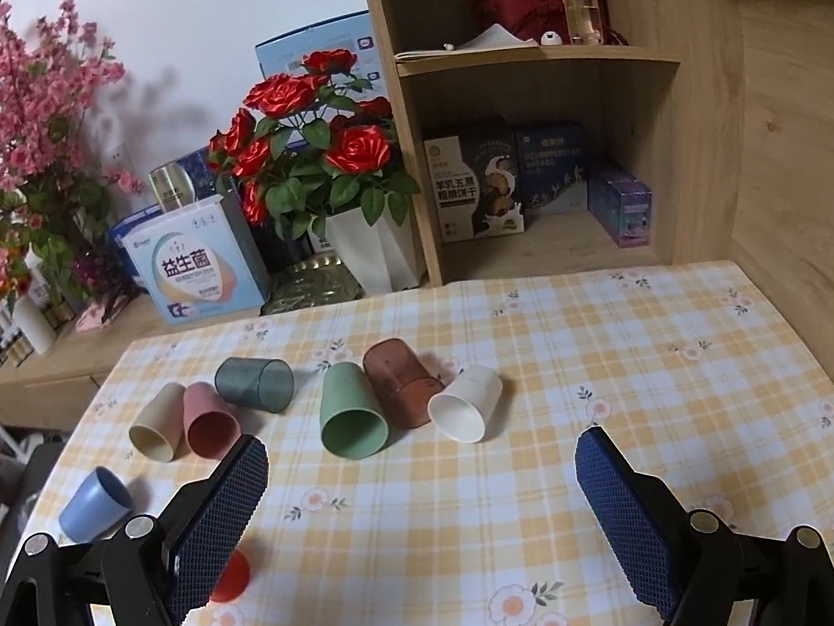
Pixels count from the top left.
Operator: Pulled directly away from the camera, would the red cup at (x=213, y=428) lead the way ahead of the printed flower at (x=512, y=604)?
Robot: Yes.
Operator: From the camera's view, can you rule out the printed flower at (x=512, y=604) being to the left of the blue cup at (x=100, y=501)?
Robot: Yes.
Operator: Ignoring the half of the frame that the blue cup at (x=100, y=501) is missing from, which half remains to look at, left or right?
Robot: Left.
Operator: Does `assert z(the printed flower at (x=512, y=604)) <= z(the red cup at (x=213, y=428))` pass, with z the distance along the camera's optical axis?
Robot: Yes.
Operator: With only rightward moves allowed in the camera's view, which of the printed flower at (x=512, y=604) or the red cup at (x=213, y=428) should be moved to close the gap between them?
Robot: The red cup.
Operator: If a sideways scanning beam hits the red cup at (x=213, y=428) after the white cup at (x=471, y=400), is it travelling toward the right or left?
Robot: Left.
